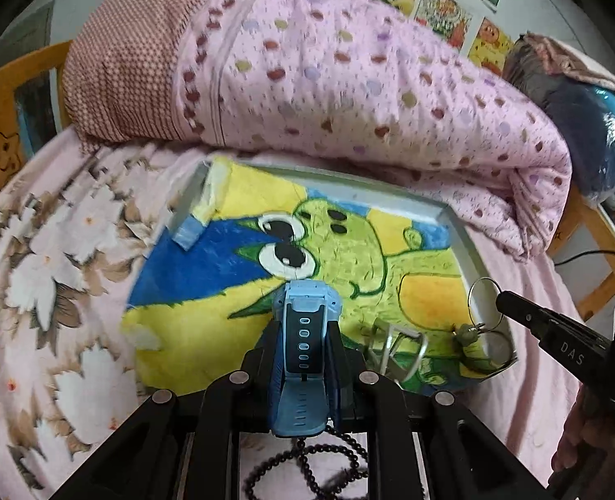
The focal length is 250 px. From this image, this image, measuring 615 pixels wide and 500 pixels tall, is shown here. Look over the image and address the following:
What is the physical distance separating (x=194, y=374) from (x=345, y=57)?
0.339 meters

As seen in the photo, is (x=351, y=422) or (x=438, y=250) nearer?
(x=351, y=422)

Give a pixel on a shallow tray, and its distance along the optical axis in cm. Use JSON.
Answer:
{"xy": [456, 230], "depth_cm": 32.2}

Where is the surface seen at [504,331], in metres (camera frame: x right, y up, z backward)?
(0.231, -0.090, -0.218)

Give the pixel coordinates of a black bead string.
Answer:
[312,473]

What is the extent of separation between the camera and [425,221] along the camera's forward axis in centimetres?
34.5

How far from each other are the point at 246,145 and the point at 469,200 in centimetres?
37.3

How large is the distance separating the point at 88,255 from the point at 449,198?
1.670 feet

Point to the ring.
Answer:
(481, 279)

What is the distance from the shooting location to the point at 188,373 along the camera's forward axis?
148 mm

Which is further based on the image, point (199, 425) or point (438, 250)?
point (438, 250)

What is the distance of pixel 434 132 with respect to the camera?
0.253 meters

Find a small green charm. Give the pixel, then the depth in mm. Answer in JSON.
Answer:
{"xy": [470, 341], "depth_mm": 208}

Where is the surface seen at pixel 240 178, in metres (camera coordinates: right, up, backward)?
(-0.074, 0.080, -0.266)

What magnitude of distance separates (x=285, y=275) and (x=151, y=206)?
0.565 feet

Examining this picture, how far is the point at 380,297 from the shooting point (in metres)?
0.240

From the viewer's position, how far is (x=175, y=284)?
183mm

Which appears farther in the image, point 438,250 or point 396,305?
point 438,250

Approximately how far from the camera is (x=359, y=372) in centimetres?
7.8

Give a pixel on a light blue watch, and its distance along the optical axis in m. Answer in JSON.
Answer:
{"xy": [303, 341], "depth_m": 0.105}

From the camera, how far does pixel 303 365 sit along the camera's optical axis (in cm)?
10.6

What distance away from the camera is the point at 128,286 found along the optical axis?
18.1 centimetres
